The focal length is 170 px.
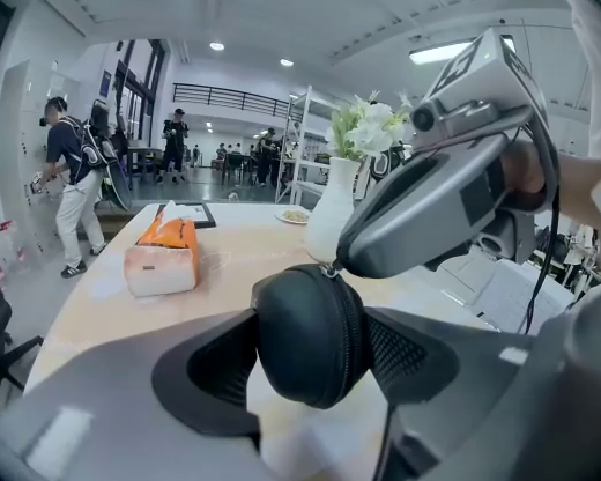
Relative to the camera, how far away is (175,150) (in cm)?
291.0

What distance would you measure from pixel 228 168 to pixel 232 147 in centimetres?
67.1

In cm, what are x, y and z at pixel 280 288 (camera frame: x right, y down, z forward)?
(-1.2, 2.9, 10.3)

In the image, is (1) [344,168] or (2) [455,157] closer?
(2) [455,157]

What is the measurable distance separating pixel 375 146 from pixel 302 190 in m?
2.16

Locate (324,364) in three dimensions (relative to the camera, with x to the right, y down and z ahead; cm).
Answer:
(1.1, 6.3, 7.9)

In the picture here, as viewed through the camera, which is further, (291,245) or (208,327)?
(291,245)

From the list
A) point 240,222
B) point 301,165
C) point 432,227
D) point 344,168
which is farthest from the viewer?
point 301,165

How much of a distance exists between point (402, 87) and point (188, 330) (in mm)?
4139

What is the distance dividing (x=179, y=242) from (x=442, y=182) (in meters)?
0.27

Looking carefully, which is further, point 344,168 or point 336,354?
point 344,168

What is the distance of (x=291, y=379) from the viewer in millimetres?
88

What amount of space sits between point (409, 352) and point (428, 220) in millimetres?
60

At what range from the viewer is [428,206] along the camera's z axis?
59 millimetres

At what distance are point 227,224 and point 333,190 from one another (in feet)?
0.99

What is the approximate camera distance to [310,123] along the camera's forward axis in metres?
2.18

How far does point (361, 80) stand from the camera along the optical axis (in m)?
2.40

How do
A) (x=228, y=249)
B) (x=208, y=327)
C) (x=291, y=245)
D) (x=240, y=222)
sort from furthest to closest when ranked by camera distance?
1. (x=240, y=222)
2. (x=291, y=245)
3. (x=228, y=249)
4. (x=208, y=327)

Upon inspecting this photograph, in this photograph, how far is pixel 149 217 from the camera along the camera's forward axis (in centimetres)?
40.1

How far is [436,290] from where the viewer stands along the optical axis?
0.974ft

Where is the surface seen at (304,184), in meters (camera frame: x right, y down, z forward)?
(0.048, -0.712, 2.137)

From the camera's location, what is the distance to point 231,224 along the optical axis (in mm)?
459

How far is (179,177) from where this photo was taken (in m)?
3.25
